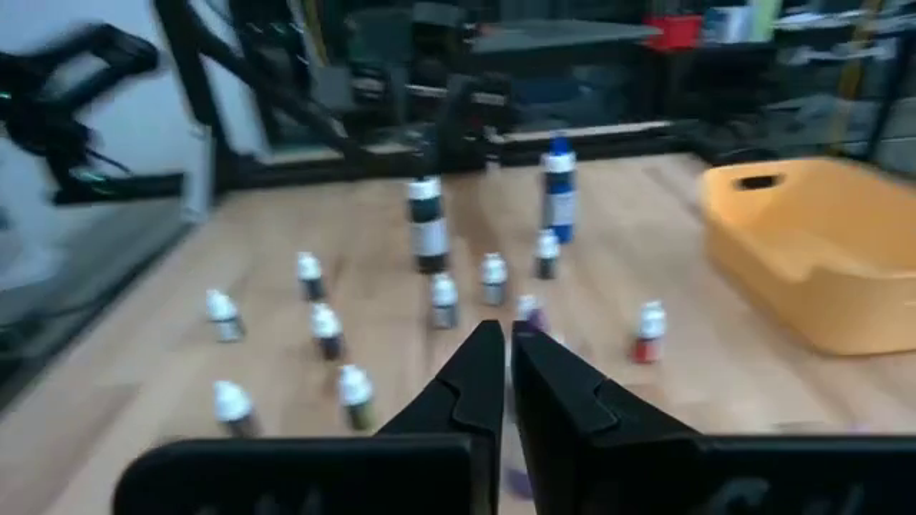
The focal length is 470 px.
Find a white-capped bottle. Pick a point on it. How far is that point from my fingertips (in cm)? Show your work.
Where the fingertips would meet: pixel (510, 337), depth ≈ 10.9 cm
White-capped bottle: pixel (221, 306), depth ≈ 38.5 cm
Forward = object depth - fingertip depth = 38.5 - 10.9 = 27.6 cm
Right of the fingertips ≈ -21.5 cm
Down from the fingertips ≈ 2.2 cm
Straight-line distance = √(forward² + right² + down²) = √(27.6² + (-21.5)² + 2.2²) = 35.1 cm
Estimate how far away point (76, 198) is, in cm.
73.4
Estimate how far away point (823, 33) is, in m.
3.006
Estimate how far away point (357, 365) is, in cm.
36.3
